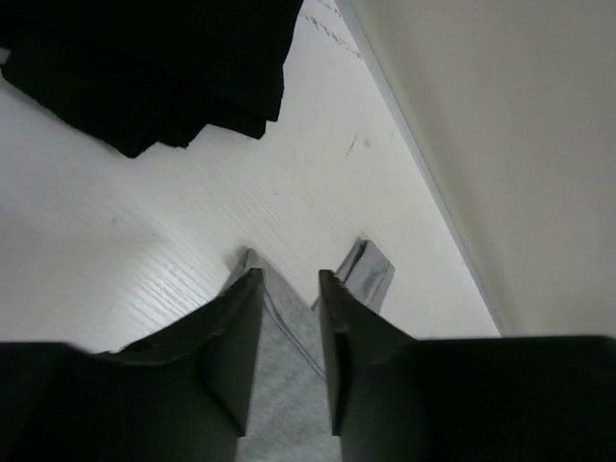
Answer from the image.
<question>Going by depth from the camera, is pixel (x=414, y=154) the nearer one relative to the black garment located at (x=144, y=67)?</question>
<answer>No.</answer>
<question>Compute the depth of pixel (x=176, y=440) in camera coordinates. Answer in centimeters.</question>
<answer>6.2</answer>
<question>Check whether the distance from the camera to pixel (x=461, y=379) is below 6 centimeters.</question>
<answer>Yes.</answer>
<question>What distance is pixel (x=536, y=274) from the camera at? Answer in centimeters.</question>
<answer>44.8</answer>
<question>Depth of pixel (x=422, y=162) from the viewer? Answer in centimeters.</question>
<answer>39.0</answer>
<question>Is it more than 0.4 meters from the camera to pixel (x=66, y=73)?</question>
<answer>No.</answer>
